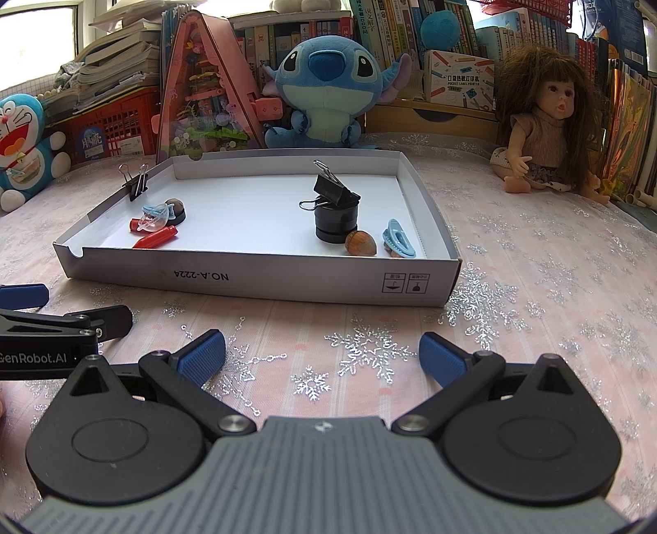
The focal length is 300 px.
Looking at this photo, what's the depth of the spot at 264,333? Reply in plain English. Depth: 16.4 centimetres.
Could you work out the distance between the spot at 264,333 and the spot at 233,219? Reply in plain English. I get 14.2 centimetres.
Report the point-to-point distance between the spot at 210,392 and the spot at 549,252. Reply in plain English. About 29.1 centimetres apart.
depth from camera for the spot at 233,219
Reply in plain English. 27.2 centimetres.
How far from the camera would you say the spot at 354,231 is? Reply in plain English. Close to 23.9 centimetres.
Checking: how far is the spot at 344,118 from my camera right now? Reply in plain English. Roughly 38.2 centimetres.
